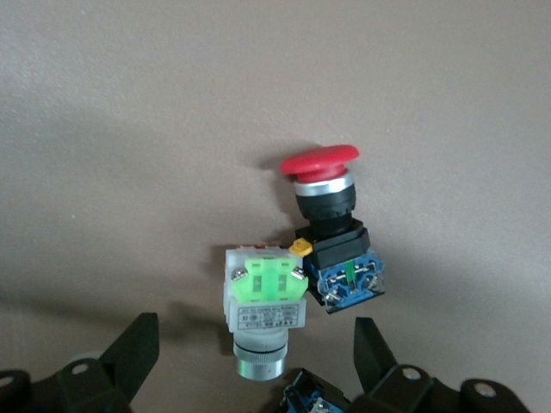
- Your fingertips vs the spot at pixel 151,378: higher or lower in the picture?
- Higher
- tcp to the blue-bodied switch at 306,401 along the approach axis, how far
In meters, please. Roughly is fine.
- ~0.01 meters
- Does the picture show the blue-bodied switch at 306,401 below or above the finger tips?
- Below
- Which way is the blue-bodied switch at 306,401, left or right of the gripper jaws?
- Right
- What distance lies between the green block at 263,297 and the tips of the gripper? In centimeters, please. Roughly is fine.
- ~3 centimeters
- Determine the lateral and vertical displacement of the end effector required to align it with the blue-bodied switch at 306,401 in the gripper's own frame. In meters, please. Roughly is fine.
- Right 0.03 meters, down 0.04 meters
